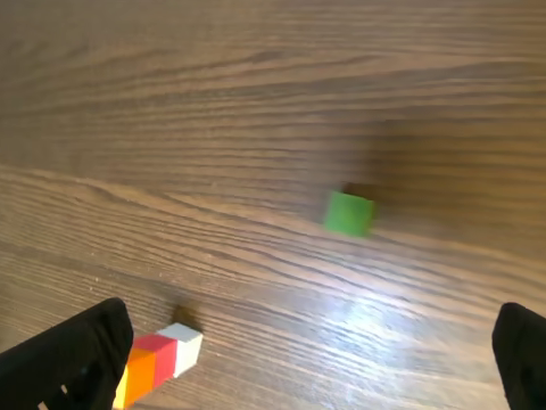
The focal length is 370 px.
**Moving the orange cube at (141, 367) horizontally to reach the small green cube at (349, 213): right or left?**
right

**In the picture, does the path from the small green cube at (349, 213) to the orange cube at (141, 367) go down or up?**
down

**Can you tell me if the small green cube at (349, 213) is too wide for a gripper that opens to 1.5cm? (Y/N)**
Y

